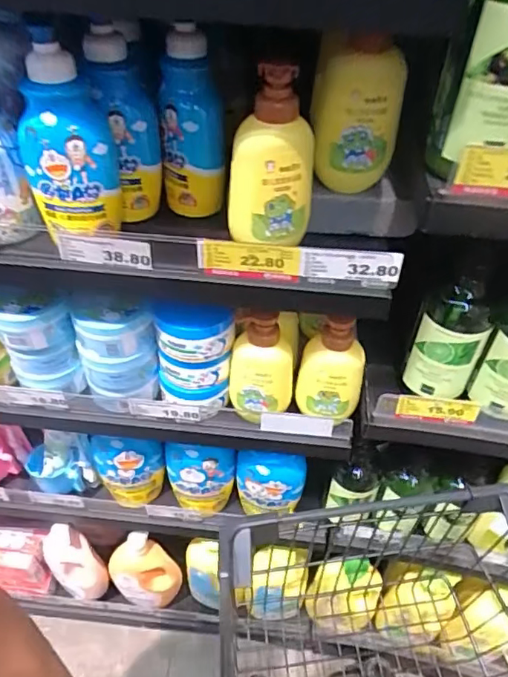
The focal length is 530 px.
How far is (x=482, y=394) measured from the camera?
616 mm

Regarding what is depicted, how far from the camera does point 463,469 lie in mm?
742

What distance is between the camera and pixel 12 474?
0.89 metres

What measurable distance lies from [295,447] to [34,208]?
16.52 inches

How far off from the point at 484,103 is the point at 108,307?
0.41 metres

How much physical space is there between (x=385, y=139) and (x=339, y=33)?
12.0 cm

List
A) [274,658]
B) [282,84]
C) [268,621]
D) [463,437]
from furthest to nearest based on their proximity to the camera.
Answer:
[274,658]
[268,621]
[463,437]
[282,84]

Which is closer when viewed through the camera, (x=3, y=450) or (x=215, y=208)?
(x=215, y=208)

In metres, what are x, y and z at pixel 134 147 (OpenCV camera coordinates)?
(-0.112, -0.180, 0.502)

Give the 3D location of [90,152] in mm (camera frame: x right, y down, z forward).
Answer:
(-137, -157, 451)

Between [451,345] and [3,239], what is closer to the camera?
[3,239]

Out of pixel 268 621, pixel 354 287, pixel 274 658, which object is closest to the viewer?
pixel 354 287

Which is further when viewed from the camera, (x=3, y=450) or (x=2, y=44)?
(x=3, y=450)

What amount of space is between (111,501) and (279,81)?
696 millimetres

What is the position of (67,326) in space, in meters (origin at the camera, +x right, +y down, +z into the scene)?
(-0.220, -0.014, 0.628)

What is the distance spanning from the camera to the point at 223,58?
48.8 cm

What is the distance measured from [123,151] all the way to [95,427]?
0.36 m

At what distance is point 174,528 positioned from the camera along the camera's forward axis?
873 millimetres

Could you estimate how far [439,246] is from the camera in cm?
57.4

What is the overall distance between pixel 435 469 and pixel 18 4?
702 mm

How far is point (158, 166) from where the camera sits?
53.1cm

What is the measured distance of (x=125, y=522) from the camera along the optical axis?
875mm

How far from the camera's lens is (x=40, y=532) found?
3.511 feet
